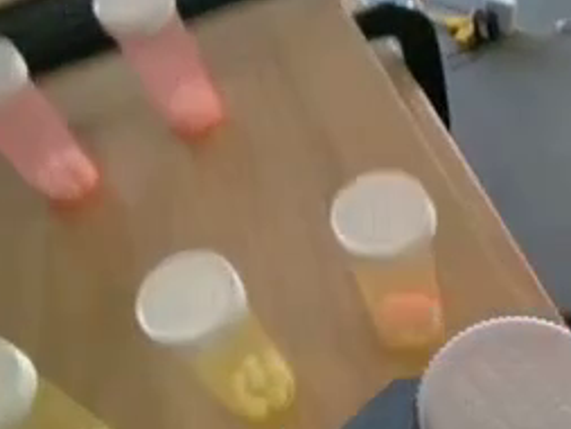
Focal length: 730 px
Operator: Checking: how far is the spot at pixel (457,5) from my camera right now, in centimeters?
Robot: 182.0 centimeters
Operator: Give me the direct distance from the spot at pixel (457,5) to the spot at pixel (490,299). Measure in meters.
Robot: 1.717 meters
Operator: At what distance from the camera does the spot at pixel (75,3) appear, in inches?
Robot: 24.8 inches
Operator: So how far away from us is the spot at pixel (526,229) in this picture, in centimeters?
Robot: 137.5 centimeters
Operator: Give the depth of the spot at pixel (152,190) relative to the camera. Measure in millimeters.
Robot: 297 millimeters
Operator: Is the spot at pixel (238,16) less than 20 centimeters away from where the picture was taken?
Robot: no
